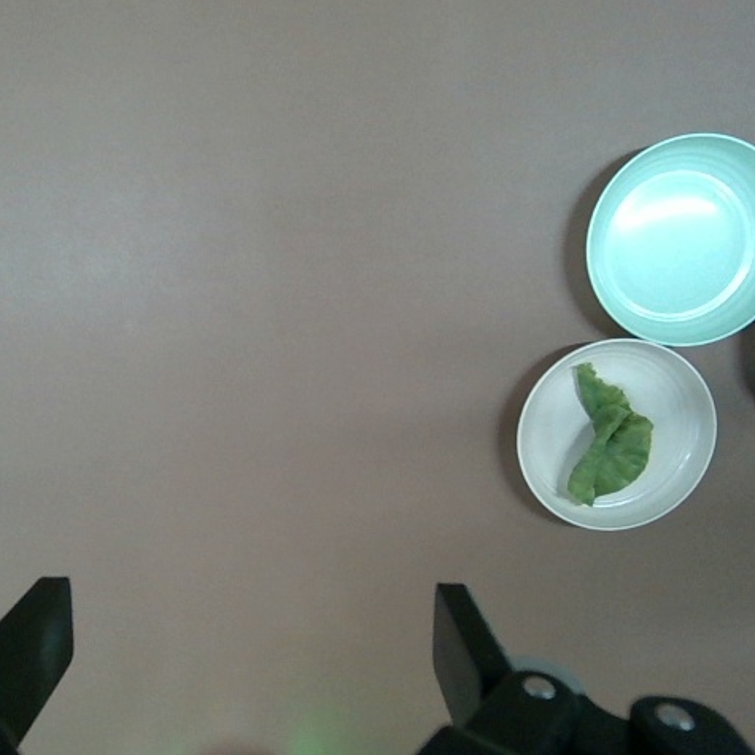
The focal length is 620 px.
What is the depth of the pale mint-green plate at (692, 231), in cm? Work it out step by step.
Physical size ≈ 19.7 cm
Edges: (691, 135), (691, 344)
Size in pixels = 344 - 135 = 209 px
Distance from the camera = focal length × physical size / size in pixels = 620 × 19.7 / 209 = 58.4 cm
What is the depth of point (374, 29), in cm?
58.0
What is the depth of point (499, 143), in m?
0.594
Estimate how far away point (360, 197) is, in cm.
60.5
